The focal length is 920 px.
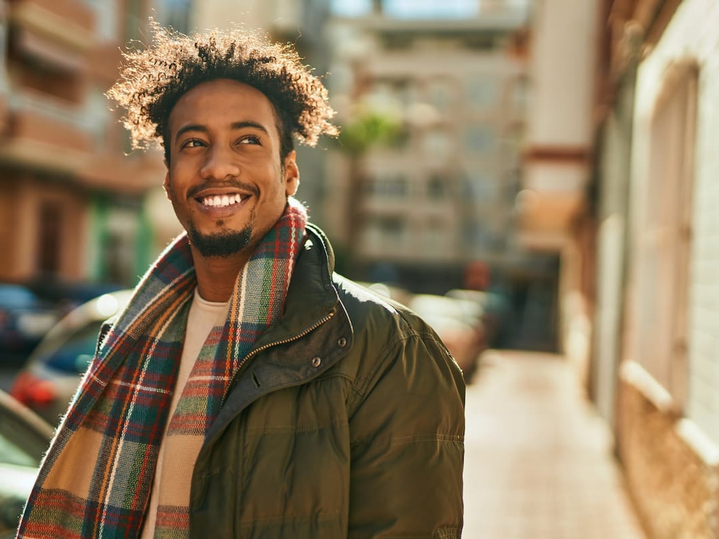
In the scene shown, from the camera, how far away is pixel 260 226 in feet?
7.77

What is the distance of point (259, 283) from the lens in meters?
2.24

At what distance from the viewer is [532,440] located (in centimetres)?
1069

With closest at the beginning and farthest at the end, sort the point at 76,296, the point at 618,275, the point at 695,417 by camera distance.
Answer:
the point at 695,417 → the point at 618,275 → the point at 76,296

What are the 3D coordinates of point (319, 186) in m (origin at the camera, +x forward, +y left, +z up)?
(48.51, 2.14, 4.37)

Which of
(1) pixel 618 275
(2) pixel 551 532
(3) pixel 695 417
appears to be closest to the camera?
(3) pixel 695 417

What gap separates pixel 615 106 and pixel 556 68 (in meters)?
4.05

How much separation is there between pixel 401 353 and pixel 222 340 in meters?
0.47

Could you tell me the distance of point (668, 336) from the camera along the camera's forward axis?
6.19 m

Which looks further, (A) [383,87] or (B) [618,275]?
(A) [383,87]

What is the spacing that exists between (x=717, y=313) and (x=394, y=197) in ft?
159

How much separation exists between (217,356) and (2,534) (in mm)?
1039

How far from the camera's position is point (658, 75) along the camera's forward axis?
283 inches

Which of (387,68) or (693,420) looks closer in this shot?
(693,420)

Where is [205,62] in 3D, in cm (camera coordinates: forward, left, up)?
(249, 42, 56)

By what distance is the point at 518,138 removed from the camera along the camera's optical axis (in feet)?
171

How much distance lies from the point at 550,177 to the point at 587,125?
41.8 inches

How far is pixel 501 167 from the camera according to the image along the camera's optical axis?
51.6 m

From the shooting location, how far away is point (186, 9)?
2935 centimetres

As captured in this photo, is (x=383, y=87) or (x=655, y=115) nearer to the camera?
(x=655, y=115)

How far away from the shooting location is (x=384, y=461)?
195 cm

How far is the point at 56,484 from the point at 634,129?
778cm

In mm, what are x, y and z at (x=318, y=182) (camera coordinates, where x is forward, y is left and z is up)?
(48349, 2171, 4605)
